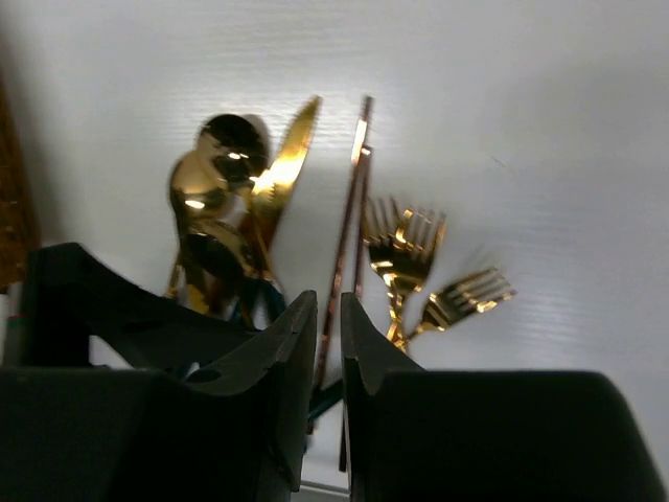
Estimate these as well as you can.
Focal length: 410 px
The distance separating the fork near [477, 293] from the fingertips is 0.123 m.
